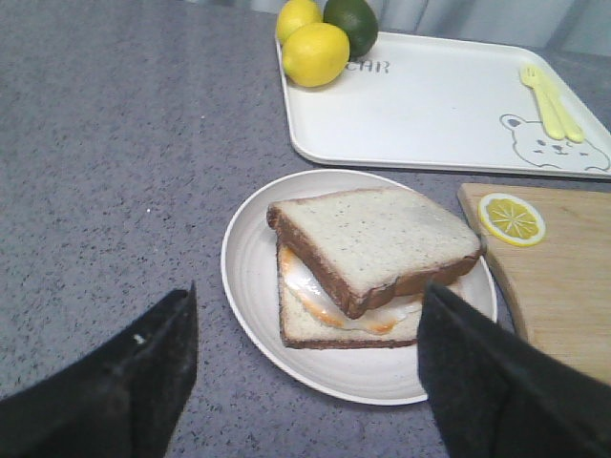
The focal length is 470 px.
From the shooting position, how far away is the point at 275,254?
0.357m

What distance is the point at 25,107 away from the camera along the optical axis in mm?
429

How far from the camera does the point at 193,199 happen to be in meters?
0.387

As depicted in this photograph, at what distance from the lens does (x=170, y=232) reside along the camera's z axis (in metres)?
0.360

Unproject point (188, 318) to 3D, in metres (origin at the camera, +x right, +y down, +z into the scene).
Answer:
(-0.025, 0.023, 0.100)

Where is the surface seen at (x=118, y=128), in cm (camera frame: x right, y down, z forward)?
(-17.1, -7.3, 43.1)

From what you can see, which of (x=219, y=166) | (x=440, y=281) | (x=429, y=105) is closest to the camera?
(x=440, y=281)

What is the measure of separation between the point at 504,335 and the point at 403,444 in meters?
0.232

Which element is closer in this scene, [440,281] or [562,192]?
[440,281]

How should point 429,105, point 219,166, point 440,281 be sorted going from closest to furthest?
point 440,281 < point 219,166 < point 429,105

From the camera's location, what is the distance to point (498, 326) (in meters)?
0.089

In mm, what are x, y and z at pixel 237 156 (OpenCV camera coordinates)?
(-64, -47, 431)

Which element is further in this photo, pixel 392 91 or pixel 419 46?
pixel 419 46

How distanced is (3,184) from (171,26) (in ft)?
0.987

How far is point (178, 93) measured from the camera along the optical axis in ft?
1.581

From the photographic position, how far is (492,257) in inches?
15.07

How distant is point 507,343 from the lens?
0.272 ft

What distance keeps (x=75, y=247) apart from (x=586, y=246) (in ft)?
1.355

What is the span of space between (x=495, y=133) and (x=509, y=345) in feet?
1.618

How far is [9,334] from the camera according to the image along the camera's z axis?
0.287 meters

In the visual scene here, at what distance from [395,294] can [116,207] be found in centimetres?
22.4

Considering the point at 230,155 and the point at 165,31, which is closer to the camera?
the point at 230,155

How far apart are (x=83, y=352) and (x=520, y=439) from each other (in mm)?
278
